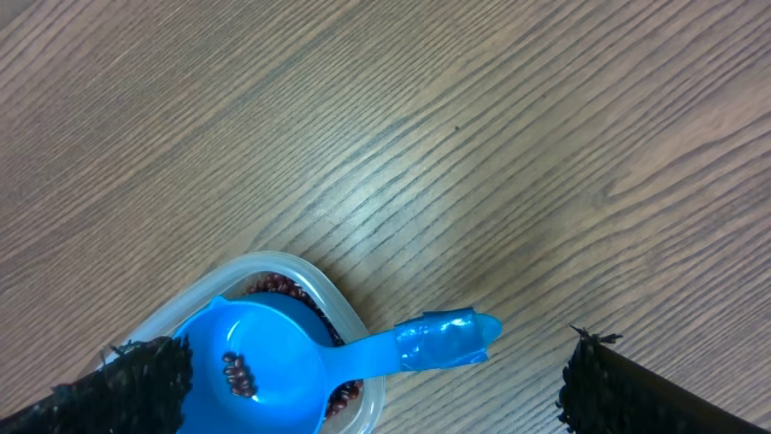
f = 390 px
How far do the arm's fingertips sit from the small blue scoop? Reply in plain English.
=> The small blue scoop is located 15.8 cm from the end effector's fingertips.
